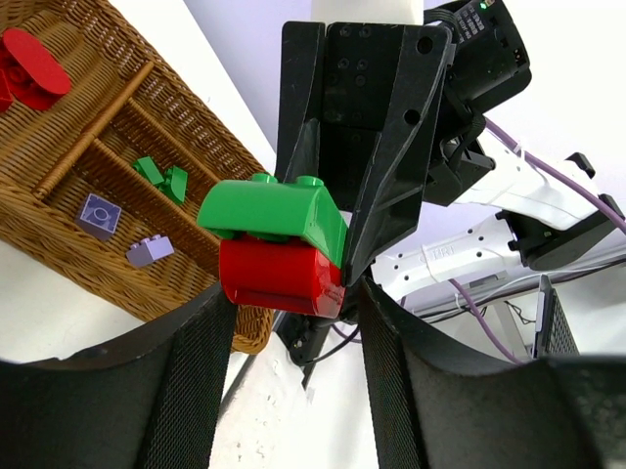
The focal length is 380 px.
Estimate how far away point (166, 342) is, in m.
0.084
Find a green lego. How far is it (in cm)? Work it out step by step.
Pixel: (144, 165)
Edge pixels: (139, 159), (161, 182)
Span in the image = sqrt((161 - 139)^2 + (182 - 159)^2) = 32 px
Physical span ≈ 3.3 cm
Distance = focal length * physical span / span in the image = 380 * 3.3 / 32 = 39.2 cm
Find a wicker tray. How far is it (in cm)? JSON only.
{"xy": [138, 109], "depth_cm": 41.3}
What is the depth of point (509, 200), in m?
0.396
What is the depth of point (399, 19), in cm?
18.4
